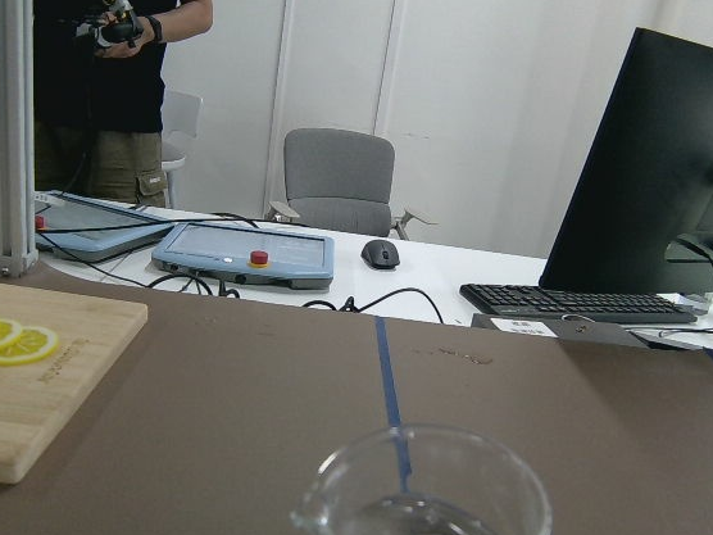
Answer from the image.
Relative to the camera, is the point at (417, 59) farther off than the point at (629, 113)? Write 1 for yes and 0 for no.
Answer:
1
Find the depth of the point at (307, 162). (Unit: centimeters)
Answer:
That's 210 centimeters.
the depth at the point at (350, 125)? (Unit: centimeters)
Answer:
Looks like 249 centimeters.
